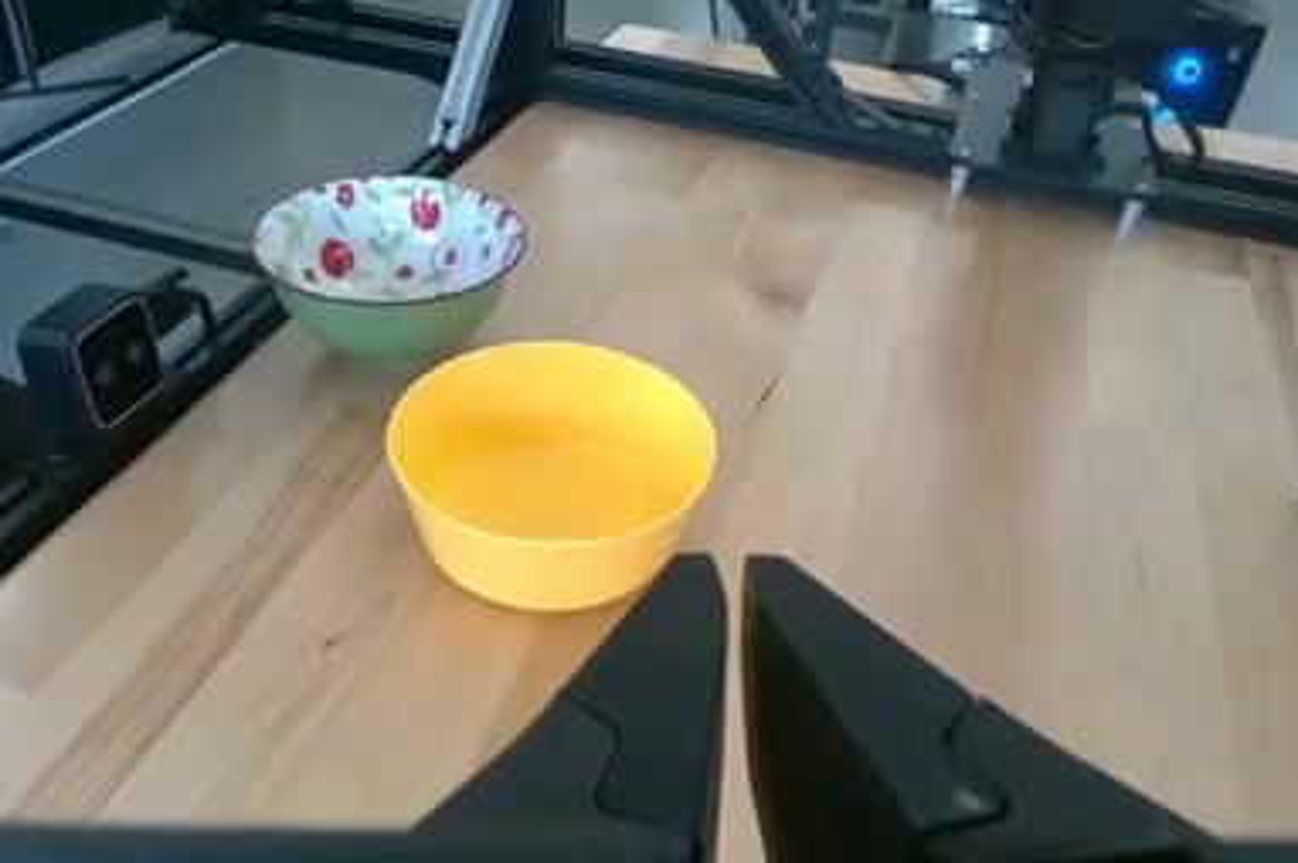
How far should the jaws open to grab the yellow bowl at x=545, y=439? -> 0.102 m
How far should the jaws open to grab the green-patterned bowl at x=389, y=253? -> 0.095 m
What's the as-the-crow-flies distance from the green-patterned bowl at x=389, y=253 to the yellow bowl at x=545, y=439? -> 0.110 m
